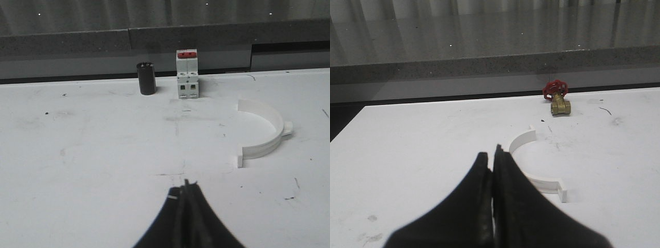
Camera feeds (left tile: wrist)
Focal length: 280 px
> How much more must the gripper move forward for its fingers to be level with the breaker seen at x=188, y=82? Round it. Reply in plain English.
Measured along the approach axis, the fingertips are short of the breaker seen at x=188, y=82 by 15 in.
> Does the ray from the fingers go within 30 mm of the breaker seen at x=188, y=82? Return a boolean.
True
